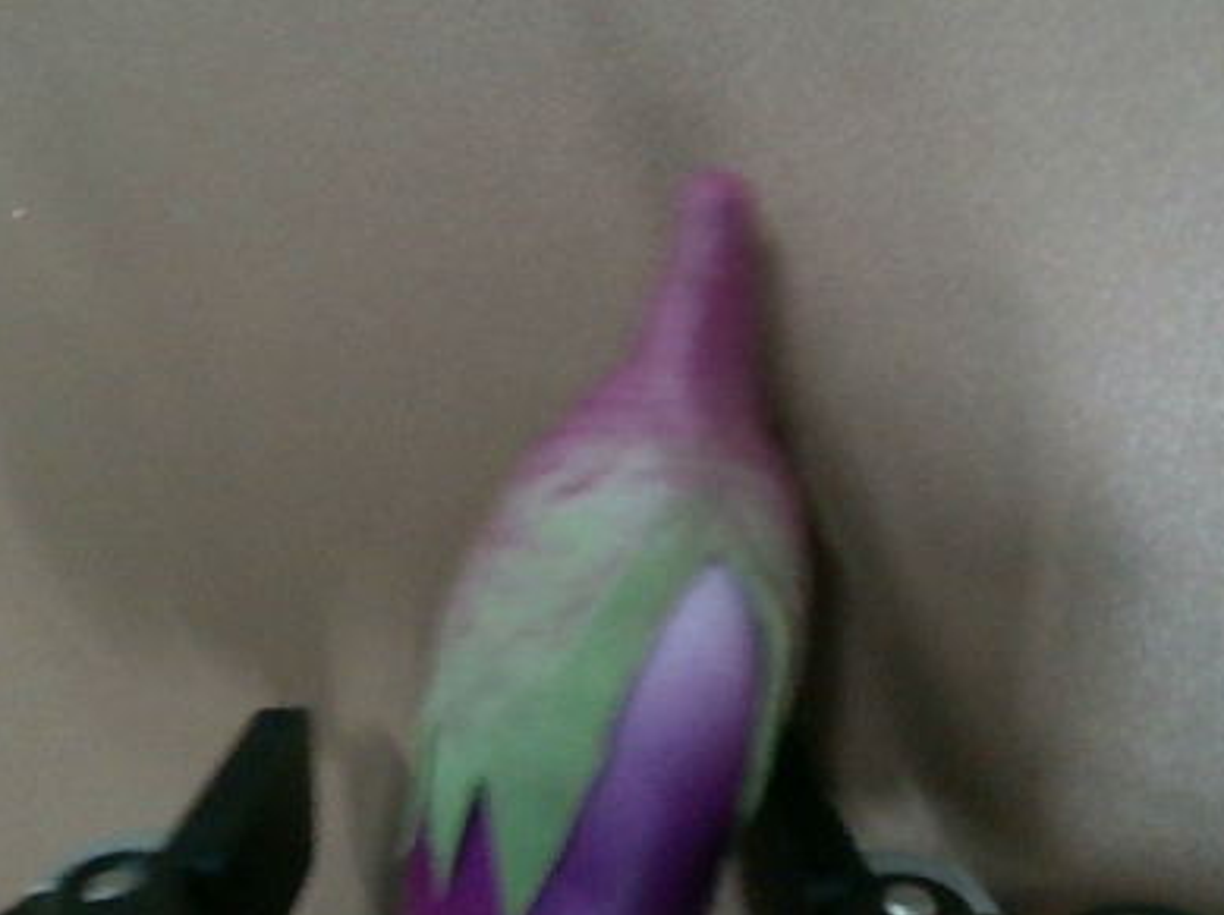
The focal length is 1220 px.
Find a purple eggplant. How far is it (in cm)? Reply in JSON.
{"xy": [608, 693], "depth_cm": 10.2}
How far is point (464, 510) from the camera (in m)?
0.148
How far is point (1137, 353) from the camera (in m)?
0.125
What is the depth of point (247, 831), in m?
0.131
